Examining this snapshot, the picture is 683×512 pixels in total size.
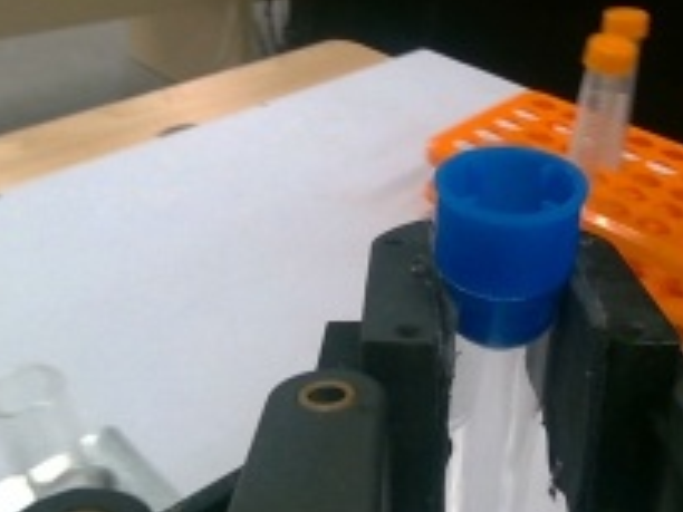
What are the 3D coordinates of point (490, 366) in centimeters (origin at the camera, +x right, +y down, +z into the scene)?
(1.9, 1.4, 9.2)

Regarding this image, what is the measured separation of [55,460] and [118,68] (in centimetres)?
226.3

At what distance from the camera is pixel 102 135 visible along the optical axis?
53.4cm

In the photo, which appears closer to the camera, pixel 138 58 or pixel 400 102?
pixel 400 102

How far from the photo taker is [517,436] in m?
0.096

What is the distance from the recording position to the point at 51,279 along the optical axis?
14.48 inches

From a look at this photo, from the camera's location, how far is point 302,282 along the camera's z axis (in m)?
0.375

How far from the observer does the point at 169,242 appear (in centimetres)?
39.8

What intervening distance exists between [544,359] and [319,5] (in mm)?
1504

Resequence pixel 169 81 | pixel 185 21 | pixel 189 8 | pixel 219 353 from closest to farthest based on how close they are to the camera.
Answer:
pixel 219 353 < pixel 189 8 < pixel 185 21 < pixel 169 81

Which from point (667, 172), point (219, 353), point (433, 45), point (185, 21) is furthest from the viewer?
point (185, 21)

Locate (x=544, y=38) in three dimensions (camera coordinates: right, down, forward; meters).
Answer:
(0.354, -0.379, 1.244)

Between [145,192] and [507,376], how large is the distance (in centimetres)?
37.5

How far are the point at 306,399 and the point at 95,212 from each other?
371 millimetres

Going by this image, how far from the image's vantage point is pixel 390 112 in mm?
550

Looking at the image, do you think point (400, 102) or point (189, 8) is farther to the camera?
point (189, 8)

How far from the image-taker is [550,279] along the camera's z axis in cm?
8.7

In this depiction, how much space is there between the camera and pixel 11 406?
0.506 feet

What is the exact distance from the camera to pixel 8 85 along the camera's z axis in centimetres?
210.7

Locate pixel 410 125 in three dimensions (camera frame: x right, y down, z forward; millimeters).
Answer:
(52, -96, 534)

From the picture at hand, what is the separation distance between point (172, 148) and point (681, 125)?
2.887 ft
